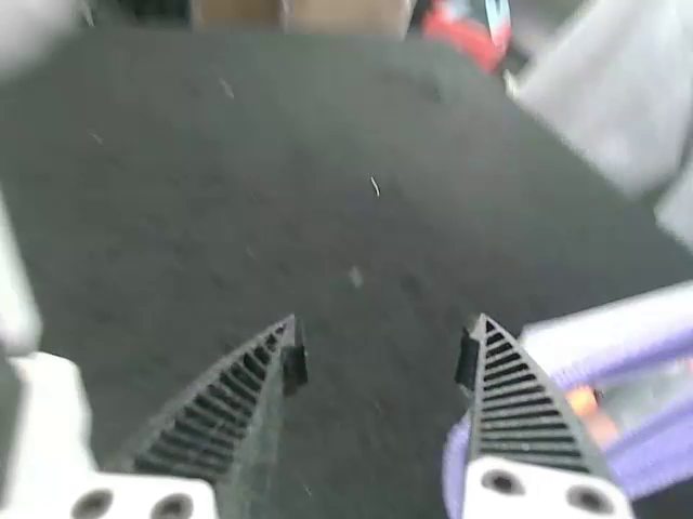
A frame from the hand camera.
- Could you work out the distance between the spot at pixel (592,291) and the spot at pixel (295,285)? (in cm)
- About 23.3 centimetres, straight-line.
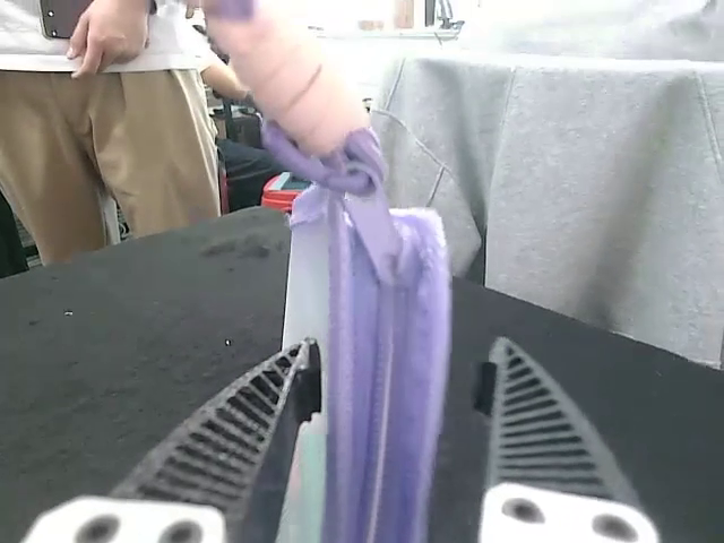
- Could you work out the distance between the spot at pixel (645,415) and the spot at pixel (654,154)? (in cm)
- About 30.7 centimetres, straight-line.
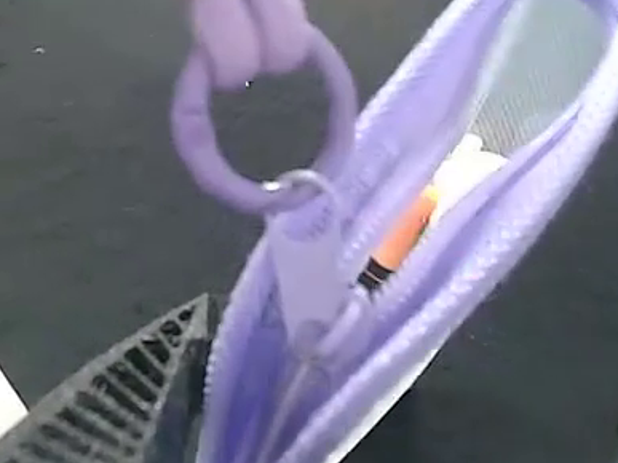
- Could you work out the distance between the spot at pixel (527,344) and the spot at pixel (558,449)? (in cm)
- About 4.8 centimetres, straight-line.
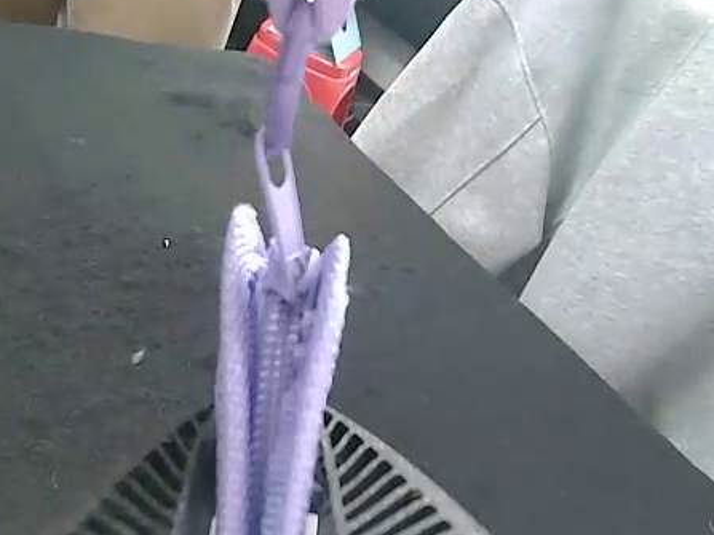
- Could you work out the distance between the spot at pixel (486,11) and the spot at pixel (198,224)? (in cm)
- About 37.6 centimetres, straight-line.
